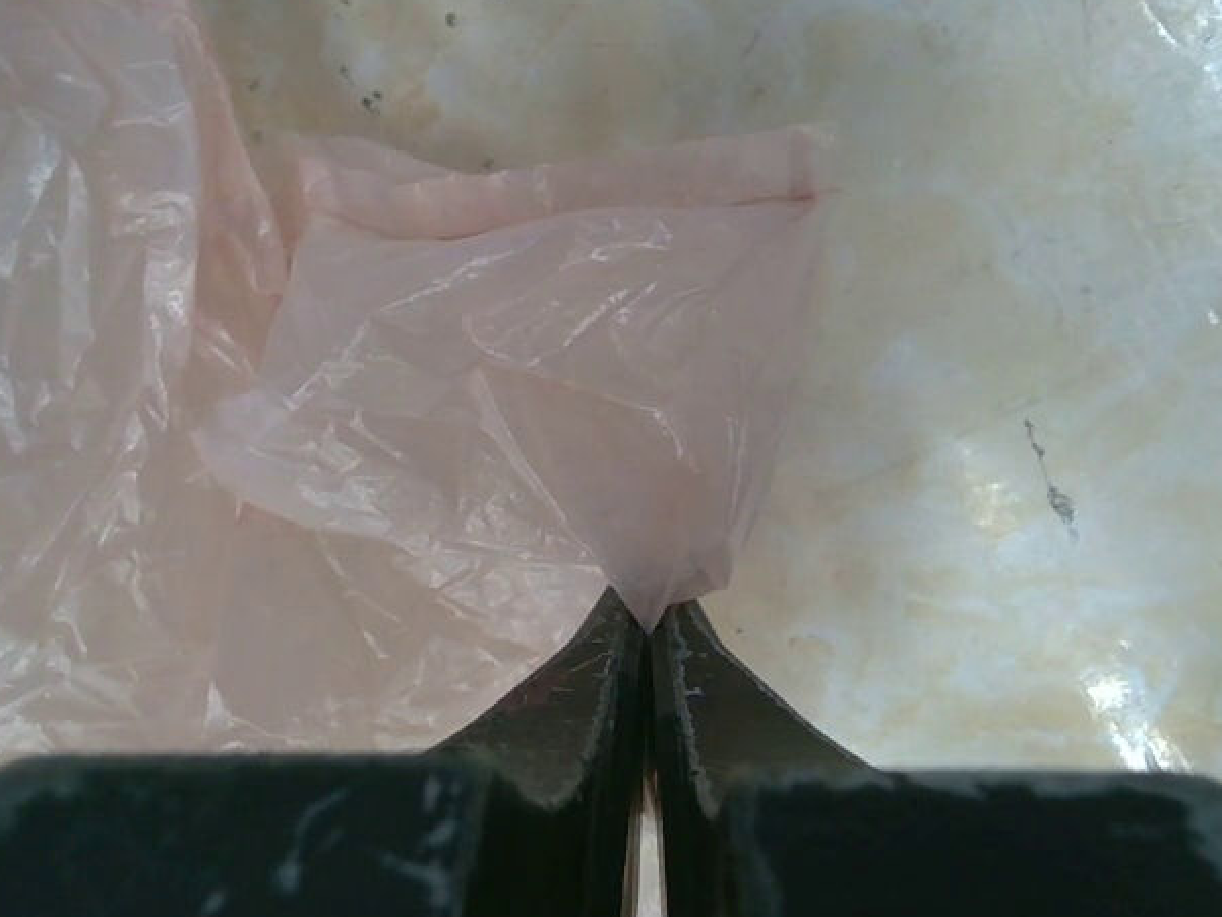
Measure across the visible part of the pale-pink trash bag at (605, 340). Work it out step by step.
Real span ≈ 11.0 cm
Endpoints: (295, 251), (791, 394)
Apparent span = √((791 - 295)² + (394 - 251)²) = 516 px
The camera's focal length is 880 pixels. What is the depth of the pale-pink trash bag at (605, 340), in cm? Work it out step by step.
Depth = focal length × real span / apparent span = 880 × 11.0 / 516 = 18.8 cm
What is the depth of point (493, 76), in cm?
16.5
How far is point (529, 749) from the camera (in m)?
0.08
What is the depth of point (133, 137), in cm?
19.0
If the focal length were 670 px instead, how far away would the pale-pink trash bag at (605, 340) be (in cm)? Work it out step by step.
Depth = focal length × real span / apparent span = 670 × 11.0 / 516 = 14.3 cm
